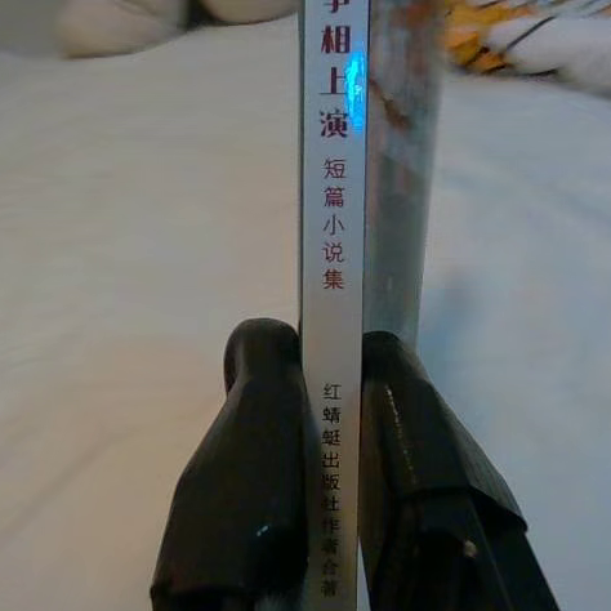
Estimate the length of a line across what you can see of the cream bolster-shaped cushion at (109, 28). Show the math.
Physical size ≈ 22.1 cm
Endpoints: (57, 28), (182, 28)
Size in the image = 182 - 57 = 125 px
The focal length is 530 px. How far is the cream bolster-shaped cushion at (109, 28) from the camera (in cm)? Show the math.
Depth = focal length × physical size / size in the image = 530 × 22.1 / 125 = 93.7 cm
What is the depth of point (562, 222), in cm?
34.9
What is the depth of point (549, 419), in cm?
24.3
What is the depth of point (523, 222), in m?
0.356
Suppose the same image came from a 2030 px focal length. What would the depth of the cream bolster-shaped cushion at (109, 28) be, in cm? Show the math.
Depth = focal length × physical size / size in the image = 2030 × 22.1 / 125 = 358.9 cm
